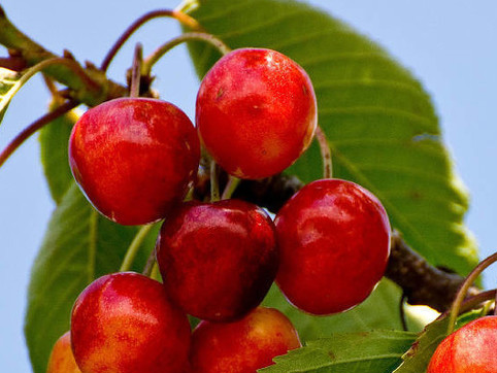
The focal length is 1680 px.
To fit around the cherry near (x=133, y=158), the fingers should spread 22 millimetres.
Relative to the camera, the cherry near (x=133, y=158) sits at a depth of 283 millimetres.
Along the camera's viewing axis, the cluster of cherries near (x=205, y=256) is 279 millimetres out.
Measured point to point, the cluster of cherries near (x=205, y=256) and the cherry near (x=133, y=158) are 21 millimetres apart.
